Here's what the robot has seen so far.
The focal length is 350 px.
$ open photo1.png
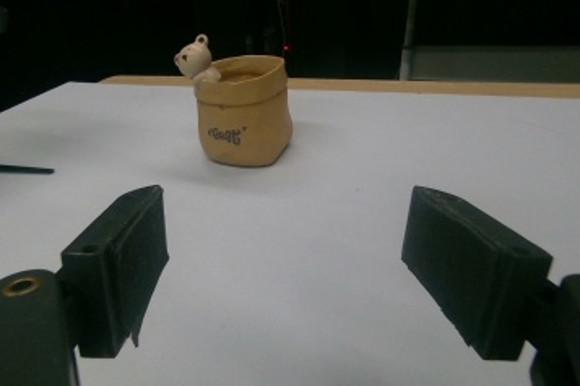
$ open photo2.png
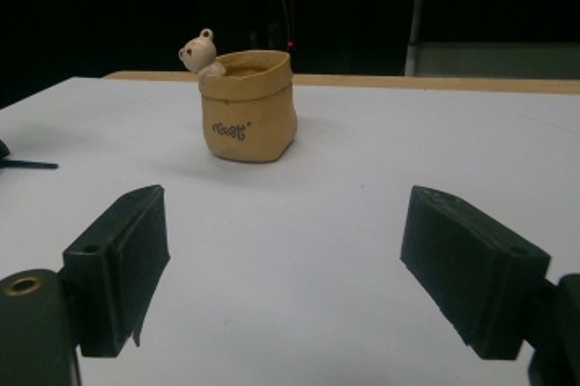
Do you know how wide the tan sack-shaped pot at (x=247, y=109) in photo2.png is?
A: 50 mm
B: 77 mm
B
